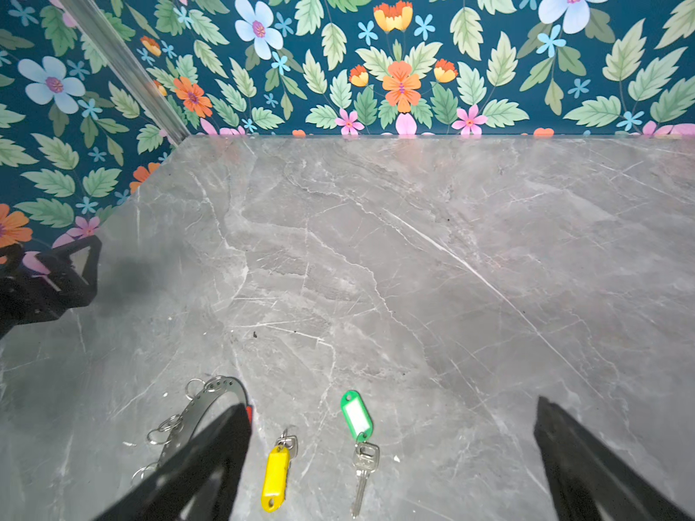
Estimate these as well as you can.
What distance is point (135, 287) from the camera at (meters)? 0.518 m
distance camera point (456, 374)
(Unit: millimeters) 297 mm
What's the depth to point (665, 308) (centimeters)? 26.2 cm
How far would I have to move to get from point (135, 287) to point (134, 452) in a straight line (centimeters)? 24.0 cm
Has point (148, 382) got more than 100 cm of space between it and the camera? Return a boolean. false
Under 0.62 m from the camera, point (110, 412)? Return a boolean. true
